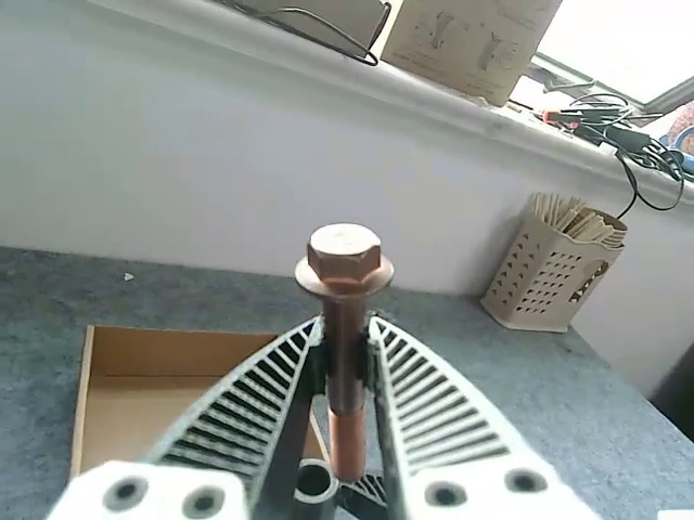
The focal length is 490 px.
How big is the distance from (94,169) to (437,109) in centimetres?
34.0

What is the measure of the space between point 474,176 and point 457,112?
10.8 cm

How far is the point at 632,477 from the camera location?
1.669ft

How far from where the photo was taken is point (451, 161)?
581mm

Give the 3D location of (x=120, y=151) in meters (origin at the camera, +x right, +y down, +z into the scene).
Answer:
(-0.206, -0.099, 0.449)

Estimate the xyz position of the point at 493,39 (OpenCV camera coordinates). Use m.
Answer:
(0.159, -0.237, 0.530)

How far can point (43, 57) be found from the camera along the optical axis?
0.388 m

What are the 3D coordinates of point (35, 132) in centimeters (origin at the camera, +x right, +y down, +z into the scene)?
(-26.5, -10.8, 41.7)

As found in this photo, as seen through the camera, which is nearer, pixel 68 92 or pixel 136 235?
pixel 68 92

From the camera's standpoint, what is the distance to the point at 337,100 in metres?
0.490

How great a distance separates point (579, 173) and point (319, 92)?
391mm

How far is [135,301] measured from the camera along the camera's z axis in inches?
18.19

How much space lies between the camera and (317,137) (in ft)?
1.660

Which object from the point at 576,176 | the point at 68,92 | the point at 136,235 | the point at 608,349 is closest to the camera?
the point at 68,92

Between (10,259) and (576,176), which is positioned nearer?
(10,259)

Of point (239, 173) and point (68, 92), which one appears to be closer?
point (68, 92)

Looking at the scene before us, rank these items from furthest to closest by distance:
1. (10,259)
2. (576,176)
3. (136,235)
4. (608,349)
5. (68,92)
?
(608,349)
(576,176)
(136,235)
(10,259)
(68,92)

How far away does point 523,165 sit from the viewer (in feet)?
2.038

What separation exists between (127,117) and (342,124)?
0.666 feet

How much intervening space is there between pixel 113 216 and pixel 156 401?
0.666 ft

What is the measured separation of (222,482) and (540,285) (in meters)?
0.640

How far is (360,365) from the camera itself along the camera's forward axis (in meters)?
0.120

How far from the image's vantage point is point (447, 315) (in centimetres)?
66.1
